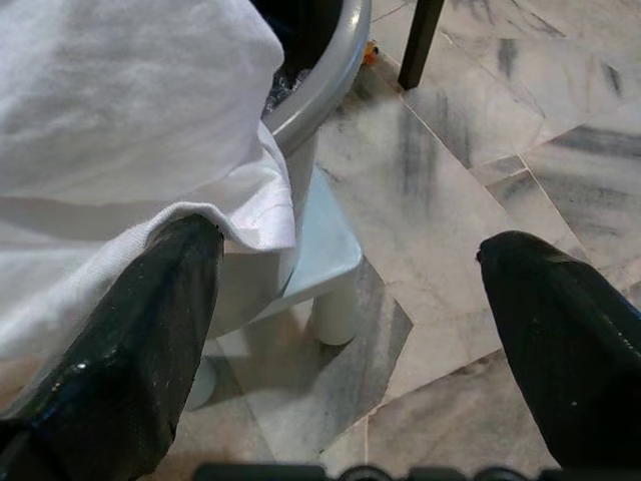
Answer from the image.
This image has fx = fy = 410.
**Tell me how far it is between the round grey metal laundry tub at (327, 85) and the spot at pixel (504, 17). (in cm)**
121.0

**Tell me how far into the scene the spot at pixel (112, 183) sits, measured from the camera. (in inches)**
4.1

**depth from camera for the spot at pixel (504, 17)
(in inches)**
44.6

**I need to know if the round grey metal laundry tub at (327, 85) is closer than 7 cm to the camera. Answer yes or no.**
no

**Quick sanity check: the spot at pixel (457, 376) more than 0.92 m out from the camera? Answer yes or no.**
no

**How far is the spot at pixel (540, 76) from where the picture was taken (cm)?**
103.2

